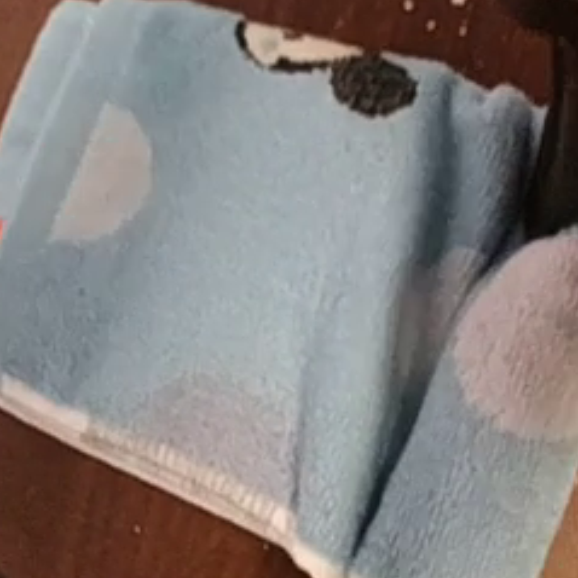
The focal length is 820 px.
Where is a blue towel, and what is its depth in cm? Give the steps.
Location: (243, 267)
Endpoints: (201, 504), (401, 59)
Size in the image = sqrt((401 - 201)^2 + (504 - 59)^2) = 488 px
Real size ≈ 12.7 cm
Depth = focal length * real size / size in the image = 820 * 12.7 / 488 = 21.3 cm
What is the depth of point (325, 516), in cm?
17.8
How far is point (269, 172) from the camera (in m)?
0.214
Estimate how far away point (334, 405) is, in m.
0.187
